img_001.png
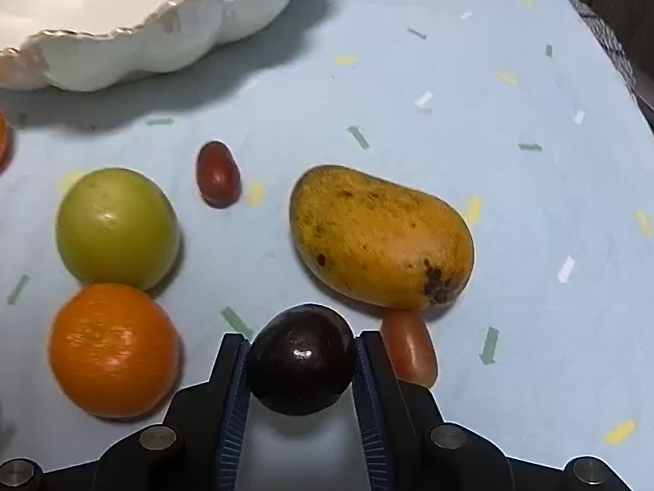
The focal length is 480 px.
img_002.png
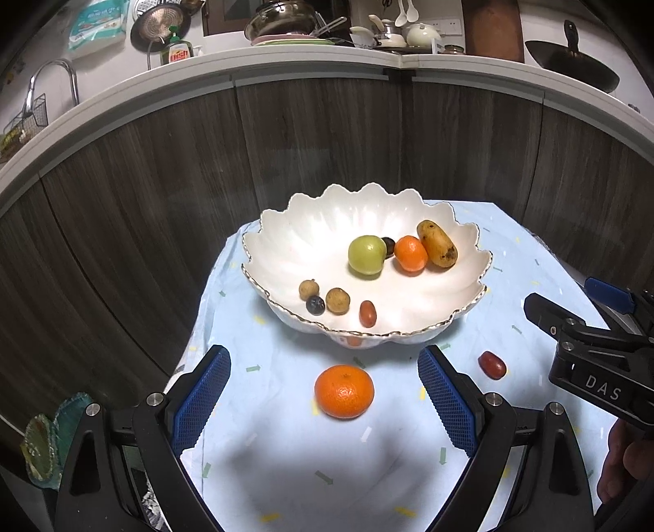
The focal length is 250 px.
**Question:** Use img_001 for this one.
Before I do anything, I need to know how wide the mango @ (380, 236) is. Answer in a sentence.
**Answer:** The span of the mango @ (380, 236) from edge to edge is 45 millimeters.

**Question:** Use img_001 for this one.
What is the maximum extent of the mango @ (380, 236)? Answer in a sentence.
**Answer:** Physically, the mango @ (380, 236) is about 69 millimeters in length.

